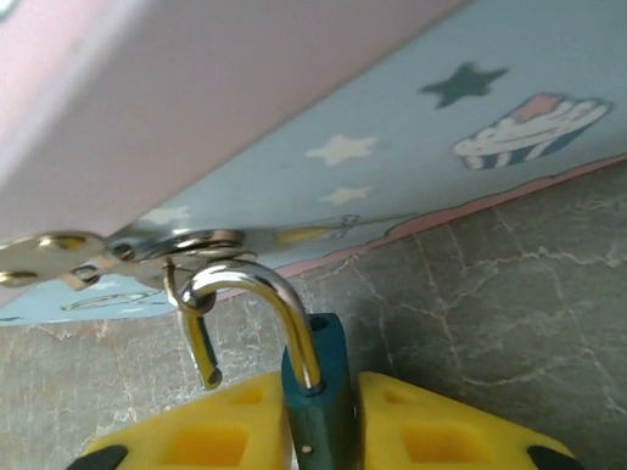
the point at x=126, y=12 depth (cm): 3
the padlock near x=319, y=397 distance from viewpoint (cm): 8
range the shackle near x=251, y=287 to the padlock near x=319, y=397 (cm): 2
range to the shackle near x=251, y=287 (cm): 7
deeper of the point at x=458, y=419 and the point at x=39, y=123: point at x=458, y=419
